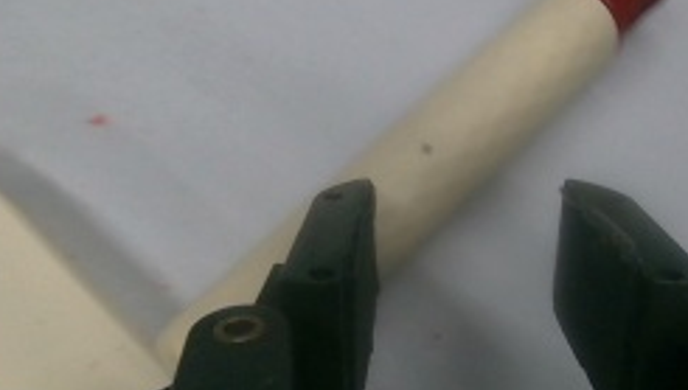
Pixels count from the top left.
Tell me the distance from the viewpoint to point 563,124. Somewhere near 147 millimeters.
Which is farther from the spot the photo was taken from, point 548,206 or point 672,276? Point 548,206 is further away.
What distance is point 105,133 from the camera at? That's 143 millimeters.
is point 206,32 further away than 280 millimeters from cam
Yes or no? No
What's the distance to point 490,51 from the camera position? It's about 144 millimeters away.
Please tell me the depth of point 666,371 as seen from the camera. Approximately 68 millimeters.
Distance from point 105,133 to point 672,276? Estimated: 120 millimeters.
